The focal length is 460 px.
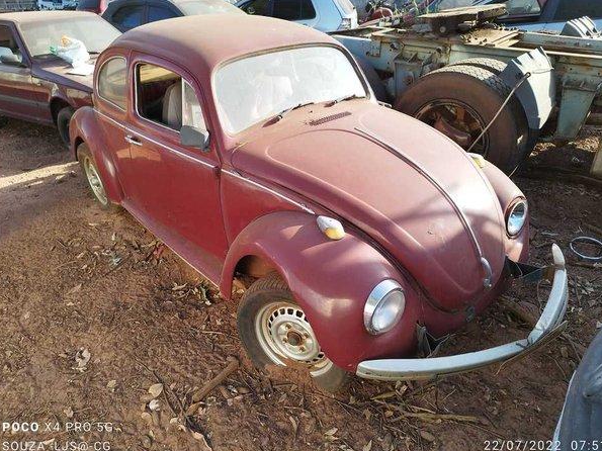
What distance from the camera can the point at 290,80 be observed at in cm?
324

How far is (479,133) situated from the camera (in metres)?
4.67

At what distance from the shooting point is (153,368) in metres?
3.01

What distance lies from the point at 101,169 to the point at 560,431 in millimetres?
3920

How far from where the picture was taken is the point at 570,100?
15.1 ft

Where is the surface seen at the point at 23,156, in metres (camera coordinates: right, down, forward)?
(-4.05, -1.01, 6.76)

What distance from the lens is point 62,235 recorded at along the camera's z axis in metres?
4.52

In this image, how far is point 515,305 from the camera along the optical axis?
3.09 meters

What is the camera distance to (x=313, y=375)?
8.85ft

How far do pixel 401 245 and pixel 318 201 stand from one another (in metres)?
0.52

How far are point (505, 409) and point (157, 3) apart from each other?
847cm

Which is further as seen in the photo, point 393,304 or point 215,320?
point 215,320

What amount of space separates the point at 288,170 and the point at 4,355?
7.83 feet

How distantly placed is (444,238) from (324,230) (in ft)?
2.20

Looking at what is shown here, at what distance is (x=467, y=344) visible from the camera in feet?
9.71

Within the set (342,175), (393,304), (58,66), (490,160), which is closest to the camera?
(393,304)

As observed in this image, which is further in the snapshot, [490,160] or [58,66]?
[58,66]

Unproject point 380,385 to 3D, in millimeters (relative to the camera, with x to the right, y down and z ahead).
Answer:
(484, 971, 2783)

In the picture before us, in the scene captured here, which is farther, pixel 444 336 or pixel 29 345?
pixel 29 345

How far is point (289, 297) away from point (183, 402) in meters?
1.00

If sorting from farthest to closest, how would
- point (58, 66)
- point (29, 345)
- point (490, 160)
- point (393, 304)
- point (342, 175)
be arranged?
point (58, 66) > point (490, 160) > point (29, 345) > point (342, 175) > point (393, 304)

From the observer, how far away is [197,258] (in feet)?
11.1

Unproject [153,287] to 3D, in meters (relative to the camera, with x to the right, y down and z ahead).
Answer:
(-1.20, 0.50, 3.74)
